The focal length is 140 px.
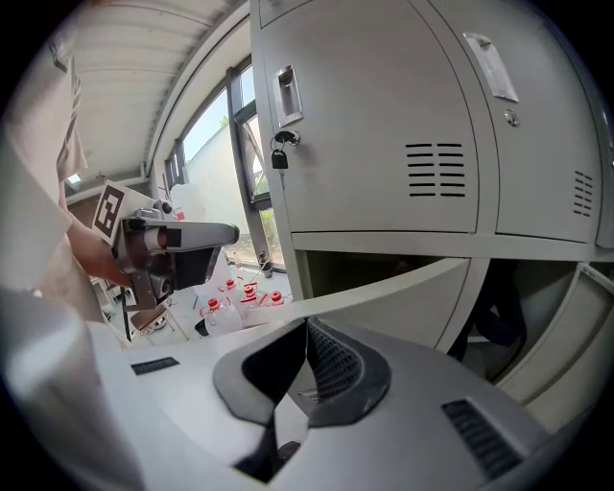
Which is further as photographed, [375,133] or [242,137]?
[242,137]

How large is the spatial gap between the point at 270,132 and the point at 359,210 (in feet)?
0.607

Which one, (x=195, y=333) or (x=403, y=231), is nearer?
(x=403, y=231)

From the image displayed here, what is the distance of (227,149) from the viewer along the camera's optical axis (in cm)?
121.5

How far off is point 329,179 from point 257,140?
51.66 inches

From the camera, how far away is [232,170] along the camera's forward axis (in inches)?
50.38

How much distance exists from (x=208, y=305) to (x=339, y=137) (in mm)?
1109

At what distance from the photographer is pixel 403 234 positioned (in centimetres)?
16.1

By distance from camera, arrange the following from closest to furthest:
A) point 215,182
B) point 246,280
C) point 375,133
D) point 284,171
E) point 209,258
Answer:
point 375,133 → point 209,258 → point 284,171 → point 246,280 → point 215,182

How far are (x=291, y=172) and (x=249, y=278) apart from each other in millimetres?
1255

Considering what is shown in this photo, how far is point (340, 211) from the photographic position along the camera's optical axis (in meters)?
0.191

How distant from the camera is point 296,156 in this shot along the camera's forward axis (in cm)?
19.0

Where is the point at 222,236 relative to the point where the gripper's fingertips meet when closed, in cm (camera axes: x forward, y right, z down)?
(4.1, -8.8, -6.4)

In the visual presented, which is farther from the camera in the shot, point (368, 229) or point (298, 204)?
point (298, 204)

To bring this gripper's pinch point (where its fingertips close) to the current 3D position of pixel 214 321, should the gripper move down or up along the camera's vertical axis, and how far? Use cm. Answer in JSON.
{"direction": "down", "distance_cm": 45.1}

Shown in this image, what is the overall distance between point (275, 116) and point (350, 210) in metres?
0.187

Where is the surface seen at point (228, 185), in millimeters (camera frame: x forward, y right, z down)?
(1380, -849, -650)

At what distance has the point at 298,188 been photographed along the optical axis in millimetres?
207

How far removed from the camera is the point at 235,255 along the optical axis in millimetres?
1675

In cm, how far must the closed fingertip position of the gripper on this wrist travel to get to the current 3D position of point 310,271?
18.8

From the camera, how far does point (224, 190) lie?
1.444 m

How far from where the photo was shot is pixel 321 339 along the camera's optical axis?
85 millimetres

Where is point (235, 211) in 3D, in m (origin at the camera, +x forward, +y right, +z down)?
(1.455, -0.784, -0.375)

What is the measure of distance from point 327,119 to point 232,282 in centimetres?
122.6

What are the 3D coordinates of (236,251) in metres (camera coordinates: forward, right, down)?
(1.685, -0.882, 0.072)

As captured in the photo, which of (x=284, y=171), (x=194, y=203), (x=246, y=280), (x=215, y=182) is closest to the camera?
(x=284, y=171)

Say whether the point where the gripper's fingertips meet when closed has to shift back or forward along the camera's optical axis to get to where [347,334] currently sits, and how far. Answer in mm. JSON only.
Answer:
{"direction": "back", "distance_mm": 28}
